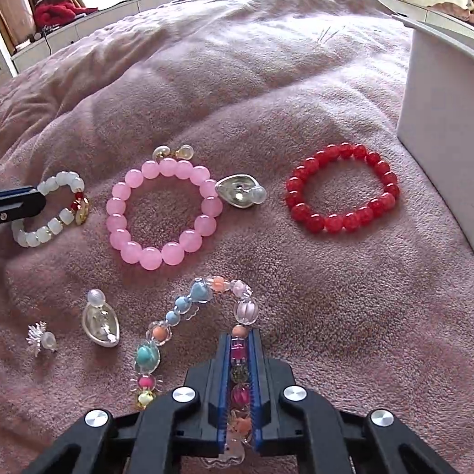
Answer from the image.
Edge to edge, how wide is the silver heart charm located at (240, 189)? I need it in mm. 23 millimetres
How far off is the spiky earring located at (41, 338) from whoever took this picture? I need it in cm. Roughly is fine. 13 centimetres
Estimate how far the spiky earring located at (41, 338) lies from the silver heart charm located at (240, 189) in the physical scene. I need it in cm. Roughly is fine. 14 centimetres
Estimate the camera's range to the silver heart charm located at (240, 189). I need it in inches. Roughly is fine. 6 inches
